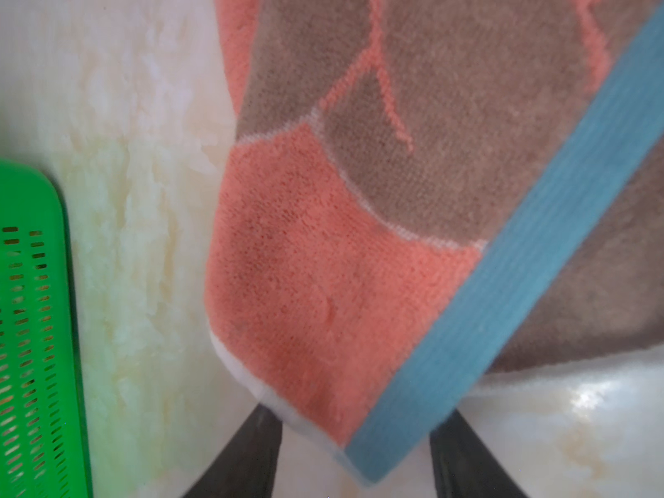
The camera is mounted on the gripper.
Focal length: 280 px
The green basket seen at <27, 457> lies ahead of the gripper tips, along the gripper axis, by 5.7 cm.
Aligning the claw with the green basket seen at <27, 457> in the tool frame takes 23.2 cm to the left and 12.7 cm down.
